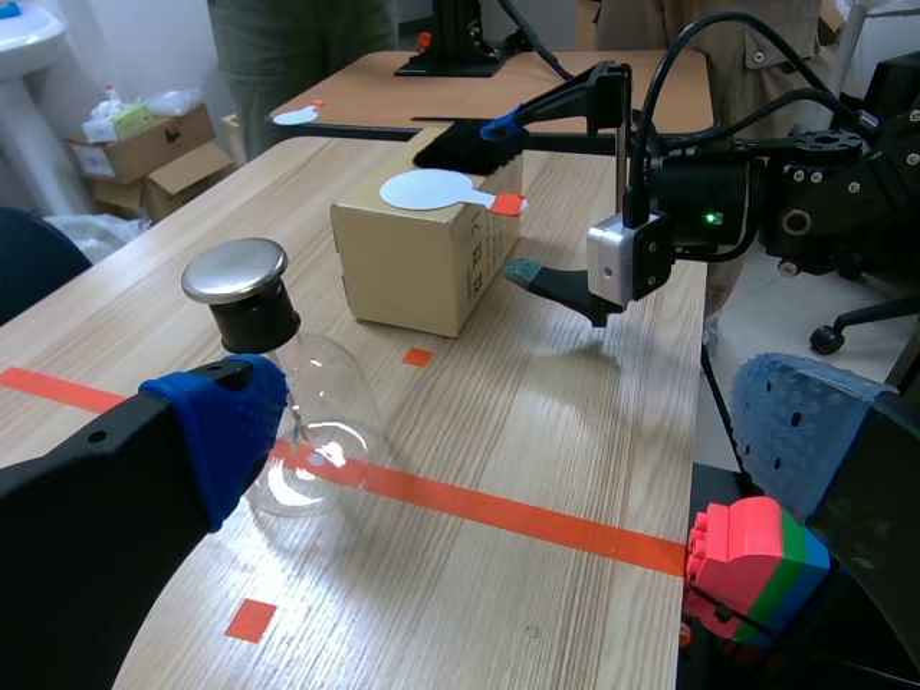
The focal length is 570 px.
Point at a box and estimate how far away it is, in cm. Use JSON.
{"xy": [417, 266], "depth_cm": 42.0}
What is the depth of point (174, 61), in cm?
216.9
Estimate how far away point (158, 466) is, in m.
0.081
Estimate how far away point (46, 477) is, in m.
0.063
